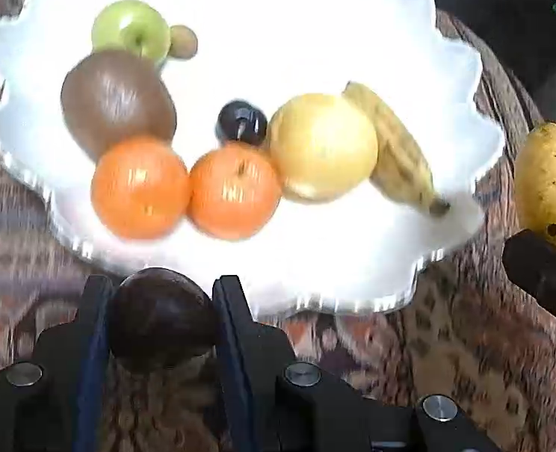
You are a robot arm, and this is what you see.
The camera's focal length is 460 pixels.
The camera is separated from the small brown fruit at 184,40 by 10 in.
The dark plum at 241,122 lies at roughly 9 in from the camera.
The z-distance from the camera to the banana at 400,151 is 10 in.
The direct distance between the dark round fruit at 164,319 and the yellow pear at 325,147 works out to 5 in.
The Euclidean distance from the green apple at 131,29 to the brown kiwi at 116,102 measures 2 in.
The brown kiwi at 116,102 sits 8 in from the camera.
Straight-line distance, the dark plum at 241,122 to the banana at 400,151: 3 in.
